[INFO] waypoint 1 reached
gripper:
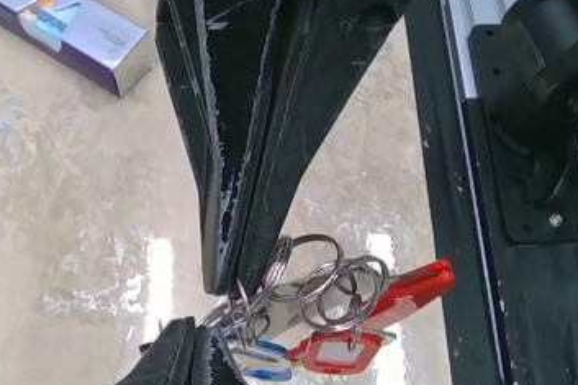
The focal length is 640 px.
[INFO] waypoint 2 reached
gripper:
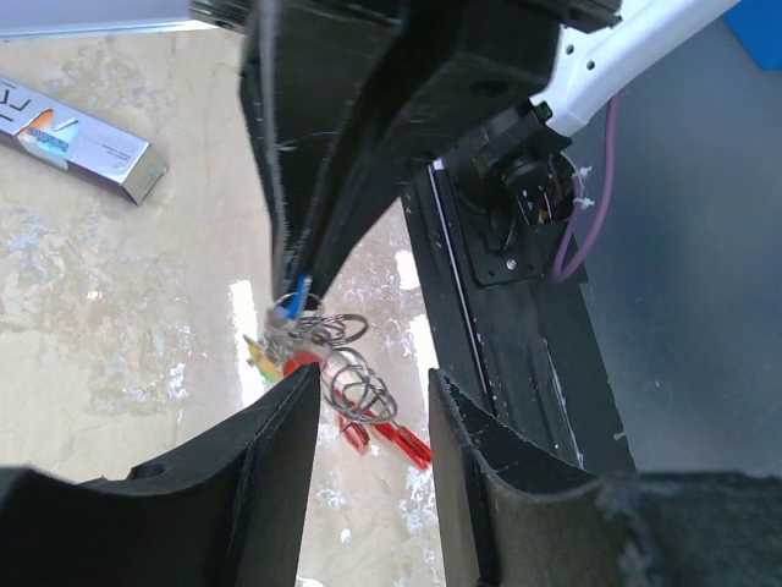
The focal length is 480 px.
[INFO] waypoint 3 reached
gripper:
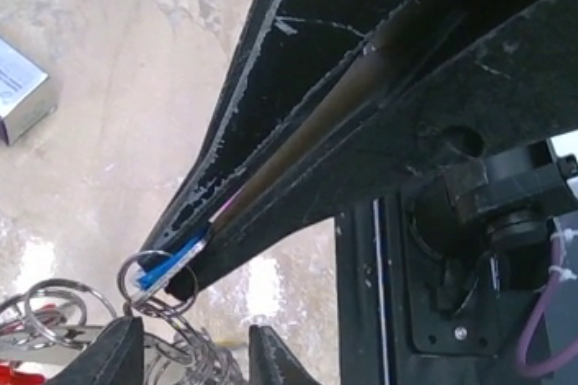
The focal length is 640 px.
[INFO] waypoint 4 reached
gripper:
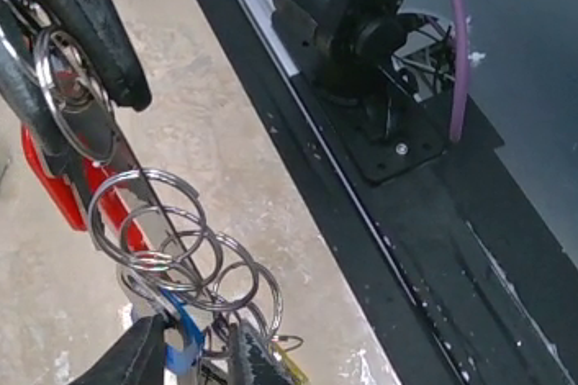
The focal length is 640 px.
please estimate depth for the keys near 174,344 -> Around 14.4 centimeters.
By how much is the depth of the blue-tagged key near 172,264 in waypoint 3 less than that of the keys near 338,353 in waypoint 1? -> 5.4 centimeters.
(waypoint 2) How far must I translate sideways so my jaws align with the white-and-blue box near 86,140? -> Left by 26.4 centimeters.
